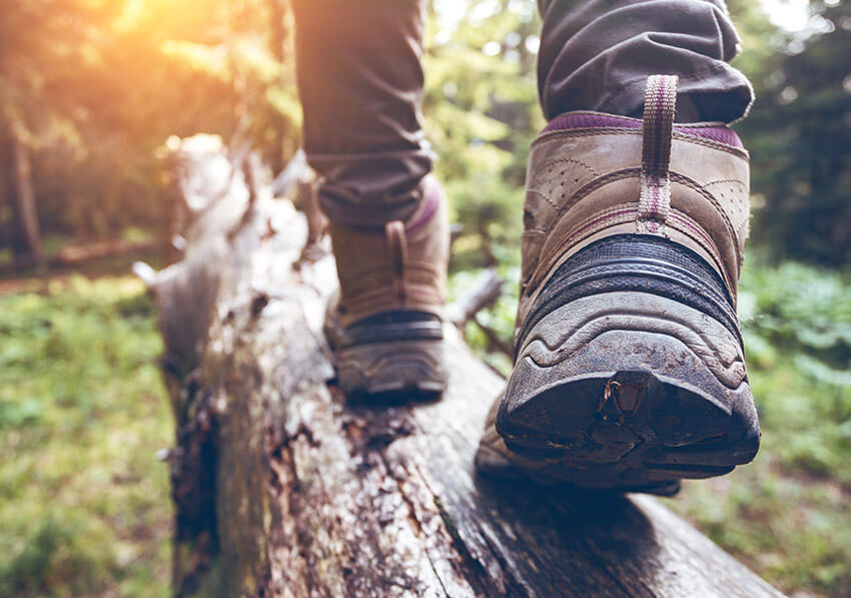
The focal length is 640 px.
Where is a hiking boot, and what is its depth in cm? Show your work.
Location: (630, 307)
Opposite edges: (609, 487), (657, 75)
Apparent span = sqrt((657 - 609)^2 + (487 - 75)^2) = 415 px
Real span: about 15.3 cm
Distance from the camera = focal length * real span / apparent span = 640 * 15.3 / 415 = 23.6 cm
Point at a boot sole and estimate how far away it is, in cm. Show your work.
Location: (630, 396)
Opposite edges: (506, 392), (752, 400)
Apparent span = sqrt((752 - 506)^2 + (400 - 392)^2) = 246 px
Real span: about 8.5 cm
Distance from the camera = focal length * real span / apparent span = 640 * 8.5 / 246 = 22.1 cm
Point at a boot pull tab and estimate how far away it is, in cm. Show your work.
Location: (656, 153)
Opposite edges: (652, 233), (662, 75)
Apparent span = sqrt((662 - 652)^2 + (233 - 75)^2) = 158 px
Real span: about 6.0 cm
Distance from the camera = focal length * real span / apparent span = 640 * 6.0 / 158 = 24.3 cm
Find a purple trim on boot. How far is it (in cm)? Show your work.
Location: (637, 124)
Opposite edges: (551, 120), (741, 140)
Apparent span = sqrt((741 - 551)^2 + (140 - 120)^2) = 191 px
Real span: about 7.7 cm
Distance from the camera = focal length * real span / apparent span = 640 * 7.7 / 191 = 25.8 cm
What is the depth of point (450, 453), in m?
0.35
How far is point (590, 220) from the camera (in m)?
0.25
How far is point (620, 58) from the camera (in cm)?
25.7
